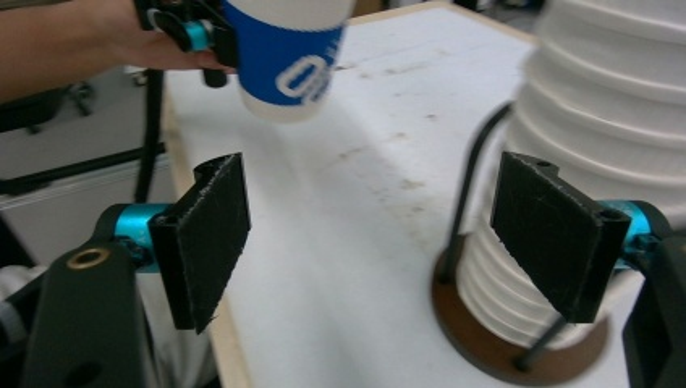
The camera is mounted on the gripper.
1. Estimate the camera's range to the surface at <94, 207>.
127.0 centimeters, roughly.
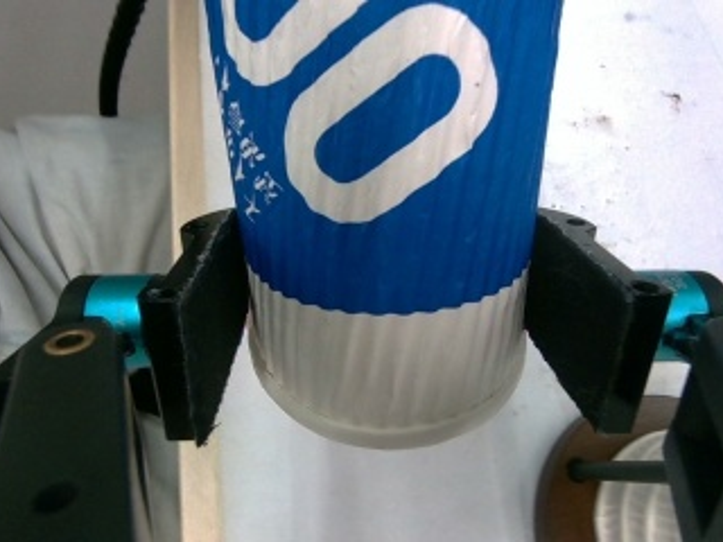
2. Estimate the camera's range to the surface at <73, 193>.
29.9 centimeters, roughly.
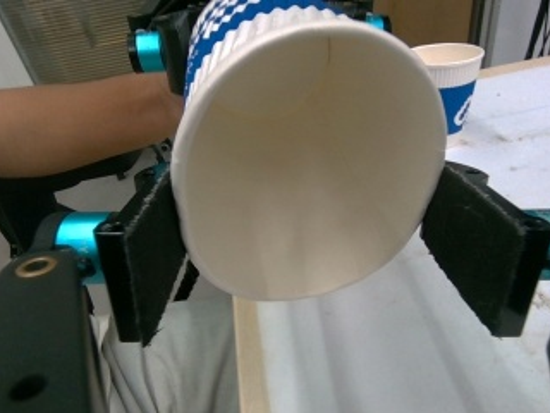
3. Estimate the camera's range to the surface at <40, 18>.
194.3 centimeters, roughly.
